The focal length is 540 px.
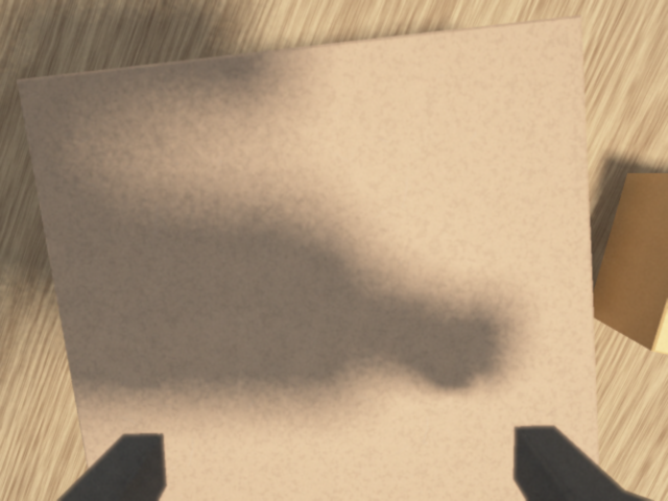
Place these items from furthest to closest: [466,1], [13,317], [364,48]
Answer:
1. [13,317]
2. [466,1]
3. [364,48]

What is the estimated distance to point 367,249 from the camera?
0.14m

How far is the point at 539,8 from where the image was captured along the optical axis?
0.20m

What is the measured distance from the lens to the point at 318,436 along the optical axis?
149mm

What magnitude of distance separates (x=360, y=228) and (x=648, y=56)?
14.4cm

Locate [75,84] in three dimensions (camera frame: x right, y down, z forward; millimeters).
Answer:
(-66, -42, 137)

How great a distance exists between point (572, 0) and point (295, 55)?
12.6cm

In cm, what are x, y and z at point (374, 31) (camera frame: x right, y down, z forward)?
(1.5, -8.2, 20.2)

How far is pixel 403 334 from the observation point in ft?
0.47

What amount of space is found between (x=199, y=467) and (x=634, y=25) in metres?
0.21

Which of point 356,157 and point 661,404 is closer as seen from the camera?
point 356,157

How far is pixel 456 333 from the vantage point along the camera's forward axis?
0.14 meters

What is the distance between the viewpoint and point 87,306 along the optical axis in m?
0.14

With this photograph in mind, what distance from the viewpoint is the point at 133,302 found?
0.474 ft

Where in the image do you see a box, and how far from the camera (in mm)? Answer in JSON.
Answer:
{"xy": [327, 260], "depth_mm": 142}

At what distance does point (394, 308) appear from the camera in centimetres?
14.4

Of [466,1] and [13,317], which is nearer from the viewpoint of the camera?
[466,1]

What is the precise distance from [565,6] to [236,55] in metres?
0.14
